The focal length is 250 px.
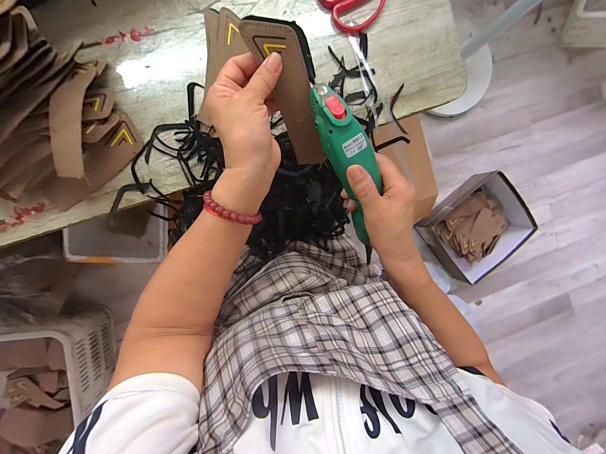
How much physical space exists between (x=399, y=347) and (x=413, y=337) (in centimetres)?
1.6

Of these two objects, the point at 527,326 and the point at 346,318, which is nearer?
the point at 346,318

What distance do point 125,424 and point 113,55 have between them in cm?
42.9

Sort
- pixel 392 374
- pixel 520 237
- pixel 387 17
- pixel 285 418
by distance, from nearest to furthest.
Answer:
pixel 285 418 → pixel 392 374 → pixel 387 17 → pixel 520 237

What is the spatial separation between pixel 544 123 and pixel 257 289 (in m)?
1.357

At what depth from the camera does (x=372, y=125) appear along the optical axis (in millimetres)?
392

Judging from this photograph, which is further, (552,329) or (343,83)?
(552,329)

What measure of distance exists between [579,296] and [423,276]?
1.321 metres

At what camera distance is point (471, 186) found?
37.31 inches

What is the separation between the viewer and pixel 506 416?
0.211m

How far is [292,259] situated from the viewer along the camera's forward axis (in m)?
0.380

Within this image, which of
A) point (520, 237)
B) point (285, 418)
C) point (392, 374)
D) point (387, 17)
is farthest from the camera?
point (520, 237)

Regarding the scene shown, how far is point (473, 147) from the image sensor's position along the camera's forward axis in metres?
1.019

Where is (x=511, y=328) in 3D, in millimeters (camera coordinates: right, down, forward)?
(884, 430, 1076)

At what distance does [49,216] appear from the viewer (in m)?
0.352

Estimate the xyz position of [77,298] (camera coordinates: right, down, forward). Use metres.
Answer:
(-0.703, 0.224, 0.794)

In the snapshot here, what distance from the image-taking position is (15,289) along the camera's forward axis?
0.647 metres

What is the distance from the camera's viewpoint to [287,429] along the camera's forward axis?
181mm

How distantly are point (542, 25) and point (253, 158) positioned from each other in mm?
1495

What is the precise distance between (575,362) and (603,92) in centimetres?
115.5

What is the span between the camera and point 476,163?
1021 millimetres

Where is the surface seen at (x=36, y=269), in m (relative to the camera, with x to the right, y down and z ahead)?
(-0.717, 0.115, 0.684)
